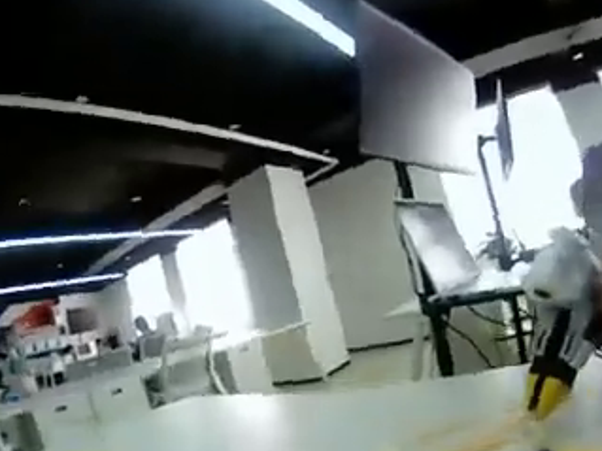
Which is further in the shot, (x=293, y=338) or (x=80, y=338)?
(x=80, y=338)

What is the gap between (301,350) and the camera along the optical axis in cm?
423.1

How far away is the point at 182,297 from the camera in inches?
239.83

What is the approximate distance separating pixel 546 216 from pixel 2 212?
6297mm

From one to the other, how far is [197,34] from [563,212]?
13.364ft

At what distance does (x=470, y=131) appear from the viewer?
3.763ft

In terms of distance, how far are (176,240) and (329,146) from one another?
2.937 metres

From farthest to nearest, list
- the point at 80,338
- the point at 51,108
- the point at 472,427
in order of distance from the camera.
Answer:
1. the point at 80,338
2. the point at 51,108
3. the point at 472,427

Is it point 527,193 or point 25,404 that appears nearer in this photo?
point 25,404

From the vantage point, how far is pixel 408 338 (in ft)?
15.421

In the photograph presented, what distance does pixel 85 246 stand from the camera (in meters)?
5.733

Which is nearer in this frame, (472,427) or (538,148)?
(472,427)

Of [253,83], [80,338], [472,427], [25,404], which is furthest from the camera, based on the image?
[80,338]

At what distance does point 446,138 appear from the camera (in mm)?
1022

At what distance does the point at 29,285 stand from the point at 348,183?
5.586 m

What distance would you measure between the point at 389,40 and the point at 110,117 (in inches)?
120.25

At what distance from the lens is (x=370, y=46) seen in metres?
0.784

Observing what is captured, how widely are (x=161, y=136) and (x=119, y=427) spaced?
336.9 centimetres

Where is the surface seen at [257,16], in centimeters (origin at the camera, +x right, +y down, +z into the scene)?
(-34.2, -156.8, 264.6)

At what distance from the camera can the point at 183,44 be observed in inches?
105.52

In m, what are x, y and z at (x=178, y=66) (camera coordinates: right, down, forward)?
(-0.995, -1.296, 2.918)

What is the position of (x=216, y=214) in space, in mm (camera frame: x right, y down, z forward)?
(-1298, -188, 5967)

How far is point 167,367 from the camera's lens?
2.606 meters
